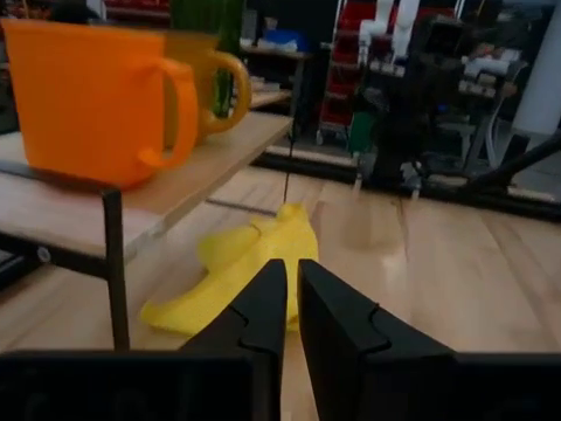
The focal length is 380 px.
Question: Determine if the yellow cloth at pixel (x=235, y=250) sits right or left of the orange mug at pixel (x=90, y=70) in the picture. Format: JSON
Answer: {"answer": "right"}

Question: Is the yellow cloth at pixel (x=235, y=250) positioned nearer to the camera than the orange mug, or farther away from it? Answer with closer or farther. Format: JSON
Answer: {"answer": "farther"}

Question: For the yellow cloth at pixel (x=235, y=250) to reach the orange mug, which vertical direction in the image does it need to move? Format: JSON
Answer: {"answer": "up"}

Question: In terms of width, is the orange mug smaller than 7 inches? Format: JSON
Answer: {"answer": true}

